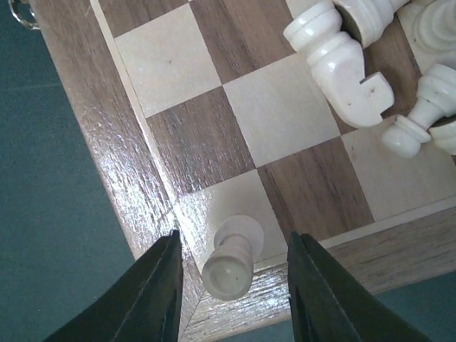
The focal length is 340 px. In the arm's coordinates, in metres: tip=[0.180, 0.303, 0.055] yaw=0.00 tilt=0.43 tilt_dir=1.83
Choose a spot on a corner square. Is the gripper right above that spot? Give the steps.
Corner square: at (200, 220)
Going straight down, the gripper lands at: (234, 253)
Error right in the picture ≈ -0.015 m
Error up in the picture ≈ 0.003 m
Picture right, in the arm's axes = (cos(yaw), sin(yaw)) = (cos(0.00), sin(0.00)) = (1.000, 0.000)
Picture up, in the arm's axes = (-sin(yaw), cos(yaw)) = (0.000, 1.000)
Move = error right · picture right + error up · picture up = -0.015 · (1.000, 0.000) + 0.003 · (0.000, 1.000) = (-0.015, 0.003) m
New position = tip + move = (0.180, 0.303) + (-0.015, 0.003) = (0.165, 0.306) m
Length of the move = √((-0.015)² + 0.003²) = 0.015 m
Lined up (within 0.02 m)? 0.015 < 0.02, so yes
